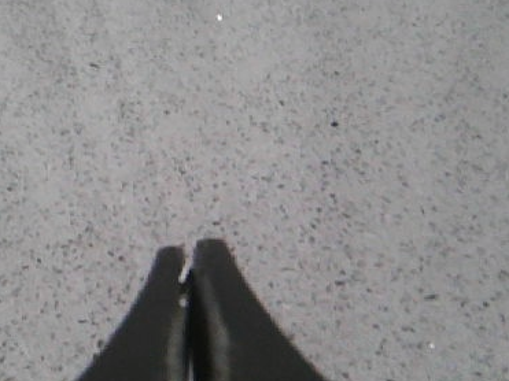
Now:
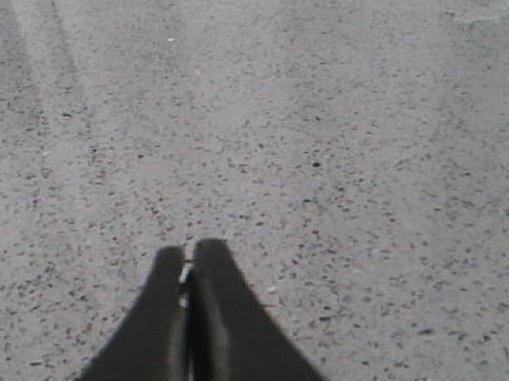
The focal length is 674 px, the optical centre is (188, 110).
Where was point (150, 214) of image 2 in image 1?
[178, 174]
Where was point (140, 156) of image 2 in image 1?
[166, 112]
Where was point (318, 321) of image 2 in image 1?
[334, 285]
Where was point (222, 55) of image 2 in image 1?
out of view
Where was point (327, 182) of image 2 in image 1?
[344, 143]
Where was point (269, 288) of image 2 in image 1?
[289, 252]
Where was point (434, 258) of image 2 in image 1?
[442, 224]
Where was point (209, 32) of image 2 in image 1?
out of view
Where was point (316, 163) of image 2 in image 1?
[334, 123]
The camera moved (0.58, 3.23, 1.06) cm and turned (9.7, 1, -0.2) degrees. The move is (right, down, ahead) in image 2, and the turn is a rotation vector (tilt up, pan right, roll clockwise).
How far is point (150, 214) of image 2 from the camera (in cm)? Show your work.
Same point in image 1: (178, 174)
Lens distortion: small
Corrected for the turn = (178, 174) rotated by (-9.7, -1, 0.2) degrees = (165, 292)
Parallax in y = 292 - 214 = 78 px
Pixels from centre = 292 - 110 = 182 px
Depth = (focal length * move down - pixels from centre * move ahead) / parallax = (674 * 3.23 - 182 * 1.06) / 78 = (2177.02 - 192.92) / 78 = 1984.1 / 78 = 25.4 cm
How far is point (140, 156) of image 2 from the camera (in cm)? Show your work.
Same point in image 1: (166, 112)
Lens distortion: small
Corrected for the turn = (166, 112) rotated by (-9.7, -1, 0.2) degrees = (154, 227)
Parallax in y = 227 - 156 = 71 px
Pixels from centre = 227 - 110 = 117 px
Depth = (focal length * move down - pixels from centre * move ahead) / parallax = (674 * 3.23 - 117 * 1.06) / 71 = (2177.02 - 124.02) / 71 = 2053 / 71 = 28.9 cm
